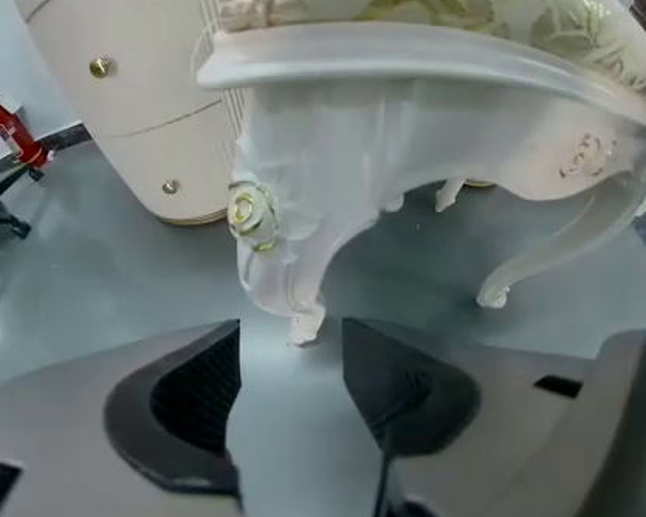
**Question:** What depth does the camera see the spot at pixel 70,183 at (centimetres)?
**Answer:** 55.5

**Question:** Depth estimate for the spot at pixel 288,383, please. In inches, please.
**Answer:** 14.9

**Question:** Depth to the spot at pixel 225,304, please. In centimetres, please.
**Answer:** 42.6

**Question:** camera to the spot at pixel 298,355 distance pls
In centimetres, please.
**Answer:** 39.5

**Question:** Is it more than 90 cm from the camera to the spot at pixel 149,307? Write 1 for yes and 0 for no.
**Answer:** 0

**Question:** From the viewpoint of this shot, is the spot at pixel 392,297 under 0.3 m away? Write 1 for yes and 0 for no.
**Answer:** 0

